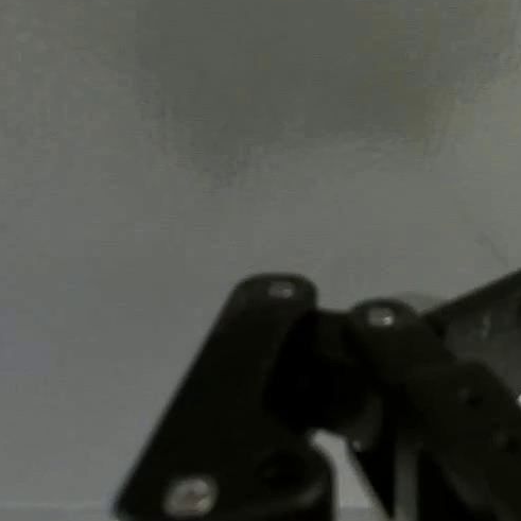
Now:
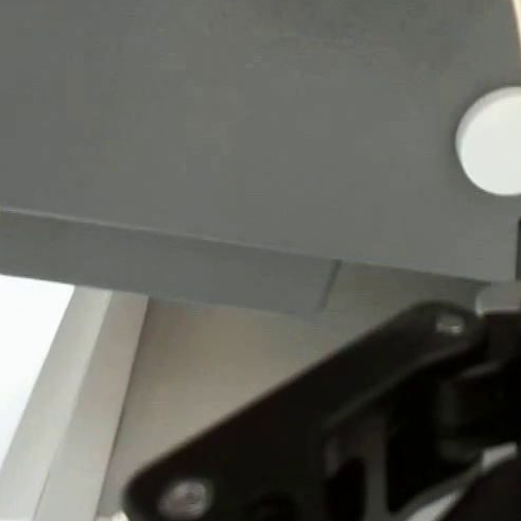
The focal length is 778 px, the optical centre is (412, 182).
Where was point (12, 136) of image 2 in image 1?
out of view
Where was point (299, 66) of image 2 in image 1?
hidden
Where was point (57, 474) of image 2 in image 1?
out of view
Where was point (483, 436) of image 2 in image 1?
on the gripper
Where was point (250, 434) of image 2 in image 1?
on the gripper
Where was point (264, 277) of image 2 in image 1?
out of view
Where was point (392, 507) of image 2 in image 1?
on the gripper
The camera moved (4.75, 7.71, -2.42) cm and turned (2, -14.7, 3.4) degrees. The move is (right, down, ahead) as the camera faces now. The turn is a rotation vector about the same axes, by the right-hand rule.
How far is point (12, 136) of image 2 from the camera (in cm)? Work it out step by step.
Match in image 1: out of view, so can't triangulate
Depth by eye ~ 21.7 cm
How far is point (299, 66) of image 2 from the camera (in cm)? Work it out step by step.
Match in image 1: hidden, so can't triangulate
Depth by eye ~ 21.6 cm
